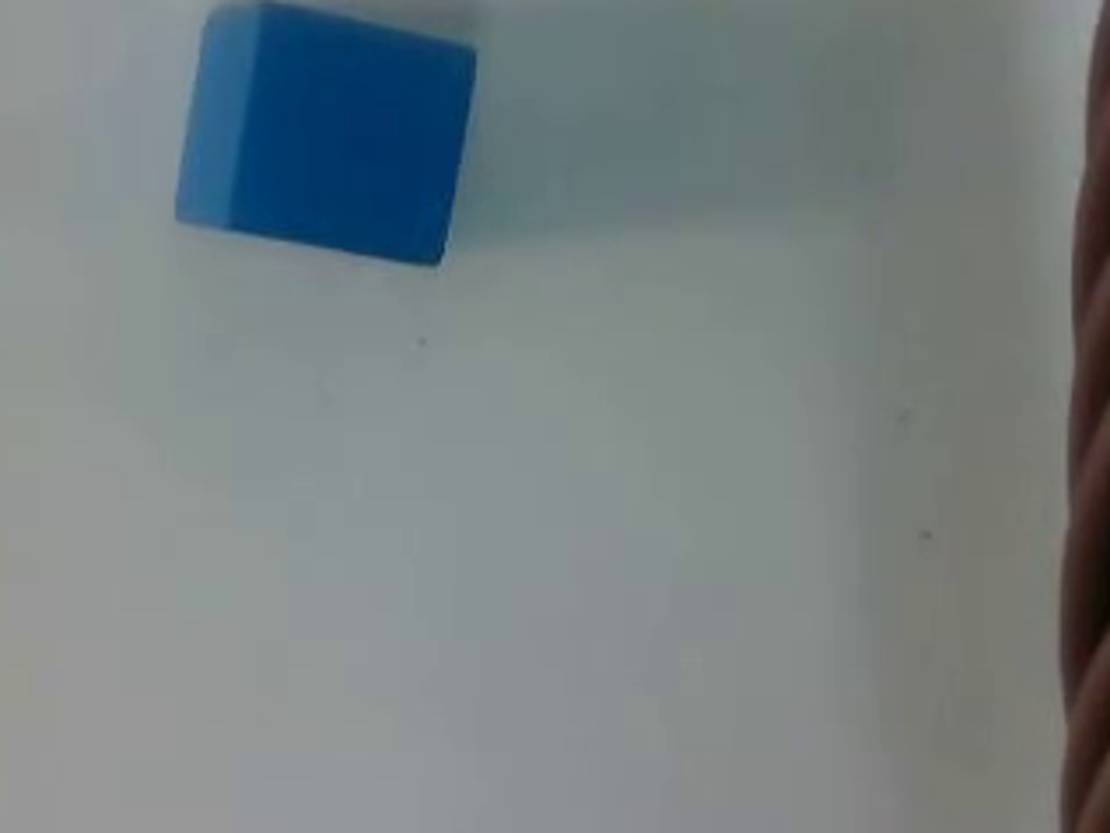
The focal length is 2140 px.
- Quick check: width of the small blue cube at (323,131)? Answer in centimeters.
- 3.6 cm
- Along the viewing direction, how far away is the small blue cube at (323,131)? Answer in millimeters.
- It's 267 mm away.
